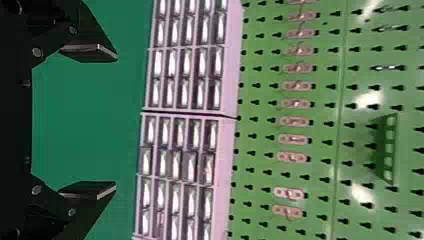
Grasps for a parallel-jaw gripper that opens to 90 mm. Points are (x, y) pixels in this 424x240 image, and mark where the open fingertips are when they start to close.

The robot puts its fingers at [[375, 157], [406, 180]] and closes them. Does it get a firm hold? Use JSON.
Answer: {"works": true}

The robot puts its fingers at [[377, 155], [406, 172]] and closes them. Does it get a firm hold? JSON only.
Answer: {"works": true}

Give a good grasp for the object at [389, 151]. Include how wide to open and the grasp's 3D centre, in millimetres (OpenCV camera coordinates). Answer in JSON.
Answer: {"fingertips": [[376, 145], [409, 148]], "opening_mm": 63, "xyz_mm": [412, 57, 490]}

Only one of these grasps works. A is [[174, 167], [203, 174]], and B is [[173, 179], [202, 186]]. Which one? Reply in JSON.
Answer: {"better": "A", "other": "slips"}

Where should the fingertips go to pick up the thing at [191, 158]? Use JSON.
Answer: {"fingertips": [[178, 164], [200, 167]]}

